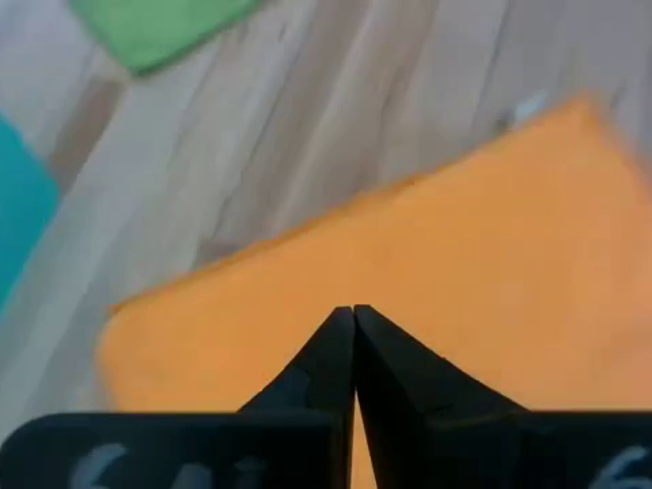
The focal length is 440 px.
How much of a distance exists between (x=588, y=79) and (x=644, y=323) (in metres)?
0.15

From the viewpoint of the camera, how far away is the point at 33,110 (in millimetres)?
281

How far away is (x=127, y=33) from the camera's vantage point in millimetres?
299

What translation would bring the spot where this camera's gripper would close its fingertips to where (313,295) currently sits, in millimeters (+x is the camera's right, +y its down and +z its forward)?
(-13, 6, 116)

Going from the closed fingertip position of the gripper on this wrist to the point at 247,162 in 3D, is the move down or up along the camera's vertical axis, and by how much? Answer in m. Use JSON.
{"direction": "up", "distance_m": 0.069}

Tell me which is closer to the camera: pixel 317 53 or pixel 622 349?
pixel 622 349

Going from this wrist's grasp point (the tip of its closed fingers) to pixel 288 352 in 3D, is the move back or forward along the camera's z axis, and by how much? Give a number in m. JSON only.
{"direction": "forward", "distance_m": 0.105}

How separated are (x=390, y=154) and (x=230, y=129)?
0.10 m

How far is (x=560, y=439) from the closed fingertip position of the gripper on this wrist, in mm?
76

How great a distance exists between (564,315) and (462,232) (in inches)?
2.50

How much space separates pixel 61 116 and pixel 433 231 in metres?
0.24

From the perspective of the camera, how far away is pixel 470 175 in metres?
0.25

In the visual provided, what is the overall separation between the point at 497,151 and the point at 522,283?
0.08 metres

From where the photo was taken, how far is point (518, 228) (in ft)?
0.78

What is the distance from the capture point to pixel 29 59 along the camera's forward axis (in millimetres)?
298

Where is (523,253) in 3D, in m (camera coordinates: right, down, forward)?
(0.103, 0.005, 0.233)

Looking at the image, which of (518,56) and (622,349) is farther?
(518,56)

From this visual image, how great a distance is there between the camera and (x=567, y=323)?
0.22 metres

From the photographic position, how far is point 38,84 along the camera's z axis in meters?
0.29

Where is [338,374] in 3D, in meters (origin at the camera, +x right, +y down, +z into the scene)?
(0.002, 0.020, 0.069)

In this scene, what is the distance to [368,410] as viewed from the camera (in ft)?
0.29

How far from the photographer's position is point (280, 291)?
0.741ft

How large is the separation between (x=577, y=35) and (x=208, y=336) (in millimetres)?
294

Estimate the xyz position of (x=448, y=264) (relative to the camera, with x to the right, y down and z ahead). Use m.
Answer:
(0.064, 0.010, 0.231)
